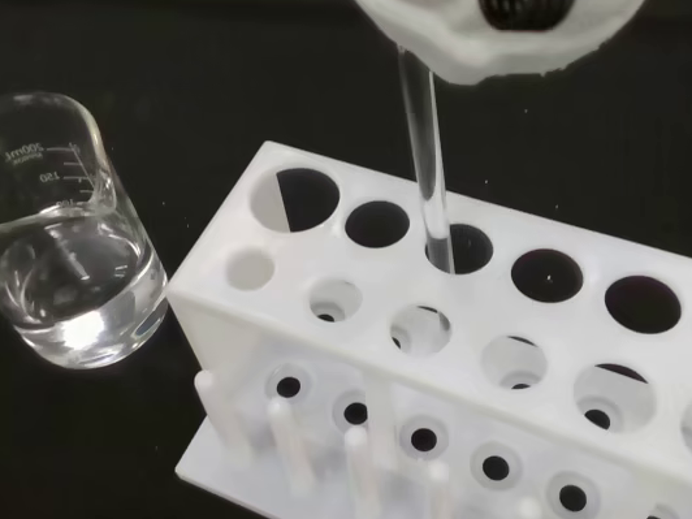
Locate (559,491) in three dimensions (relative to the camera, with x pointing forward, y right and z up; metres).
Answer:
(0.292, 0.078, -0.085)

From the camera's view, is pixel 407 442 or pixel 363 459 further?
pixel 407 442

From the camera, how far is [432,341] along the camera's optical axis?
0.810 feet

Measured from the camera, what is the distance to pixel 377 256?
0.253 metres

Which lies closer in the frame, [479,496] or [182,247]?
[479,496]

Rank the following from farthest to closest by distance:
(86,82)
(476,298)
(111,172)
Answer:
(86,82) > (111,172) > (476,298)

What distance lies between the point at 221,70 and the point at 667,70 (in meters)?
0.240

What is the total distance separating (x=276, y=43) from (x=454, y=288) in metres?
0.263

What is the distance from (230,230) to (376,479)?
96mm

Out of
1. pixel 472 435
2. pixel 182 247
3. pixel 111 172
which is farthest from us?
pixel 182 247

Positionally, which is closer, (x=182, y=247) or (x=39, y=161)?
(x=39, y=161)

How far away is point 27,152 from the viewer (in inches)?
12.61

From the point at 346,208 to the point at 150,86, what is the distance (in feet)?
0.739

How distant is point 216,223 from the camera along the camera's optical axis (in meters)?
0.270

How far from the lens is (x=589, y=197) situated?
0.374 metres

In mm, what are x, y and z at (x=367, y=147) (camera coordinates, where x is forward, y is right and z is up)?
(406, 11, 57)

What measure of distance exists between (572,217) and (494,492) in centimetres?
14.0

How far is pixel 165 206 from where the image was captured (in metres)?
0.394

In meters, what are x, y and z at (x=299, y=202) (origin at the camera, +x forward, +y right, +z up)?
(0.387, -0.023, 0.028)

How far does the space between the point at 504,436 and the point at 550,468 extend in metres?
0.020

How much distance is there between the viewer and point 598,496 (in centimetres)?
28.9

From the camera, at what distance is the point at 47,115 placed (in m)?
0.306

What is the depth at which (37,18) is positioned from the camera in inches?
19.34
